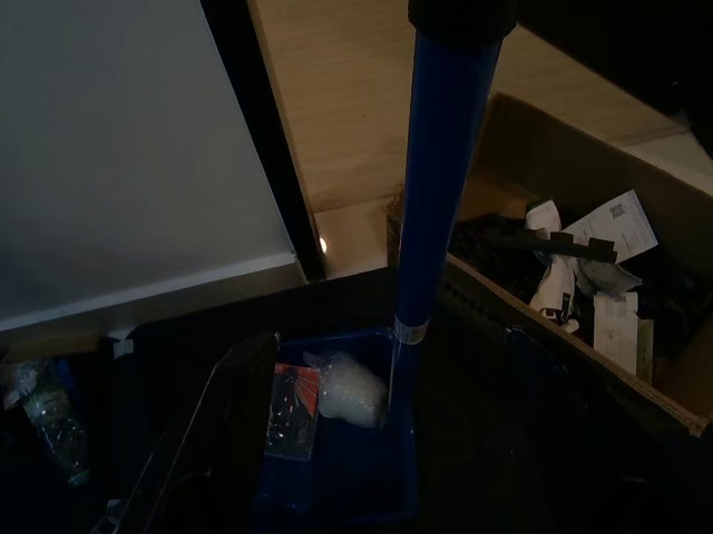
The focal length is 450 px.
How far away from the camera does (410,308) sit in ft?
0.688

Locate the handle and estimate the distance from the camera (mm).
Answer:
(435, 200), 132 mm

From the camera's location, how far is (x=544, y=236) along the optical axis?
2.128 feet

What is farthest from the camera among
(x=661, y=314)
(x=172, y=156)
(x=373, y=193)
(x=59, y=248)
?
(x=373, y=193)

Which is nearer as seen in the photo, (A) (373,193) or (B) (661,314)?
(B) (661,314)

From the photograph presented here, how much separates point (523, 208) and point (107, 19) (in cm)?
62.9

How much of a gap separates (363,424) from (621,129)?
69.6cm

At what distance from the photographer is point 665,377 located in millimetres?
585

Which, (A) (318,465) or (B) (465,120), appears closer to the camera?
(B) (465,120)

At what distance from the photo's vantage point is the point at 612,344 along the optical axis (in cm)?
57.5

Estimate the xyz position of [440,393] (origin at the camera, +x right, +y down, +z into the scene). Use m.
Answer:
(0.117, 0.178, 0.627)

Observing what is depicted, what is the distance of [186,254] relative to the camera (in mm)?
599

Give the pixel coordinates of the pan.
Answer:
(333, 478)

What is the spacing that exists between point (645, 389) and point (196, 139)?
50.6 cm

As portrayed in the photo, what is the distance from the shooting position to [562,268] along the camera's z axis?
24.22 inches

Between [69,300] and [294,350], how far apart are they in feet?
1.058

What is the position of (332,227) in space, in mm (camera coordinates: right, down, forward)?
(-39, -62, 773)

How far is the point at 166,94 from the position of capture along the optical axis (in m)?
0.389

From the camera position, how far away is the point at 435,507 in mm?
557
